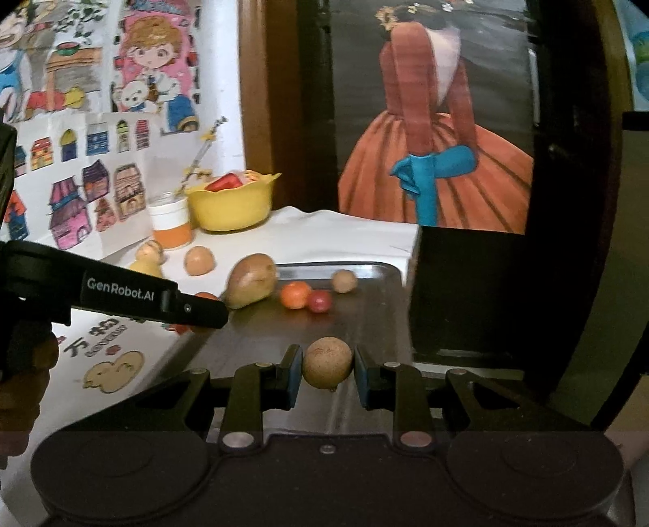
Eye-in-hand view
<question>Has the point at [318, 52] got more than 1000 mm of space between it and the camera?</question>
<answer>nope</answer>
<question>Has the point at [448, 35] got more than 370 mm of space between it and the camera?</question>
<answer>yep</answer>
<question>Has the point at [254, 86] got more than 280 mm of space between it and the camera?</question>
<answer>yep</answer>
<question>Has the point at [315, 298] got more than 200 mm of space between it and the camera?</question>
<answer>yep</answer>
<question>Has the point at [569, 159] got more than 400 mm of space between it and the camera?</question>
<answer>yep</answer>
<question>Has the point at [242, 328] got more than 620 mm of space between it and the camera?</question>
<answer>nope</answer>
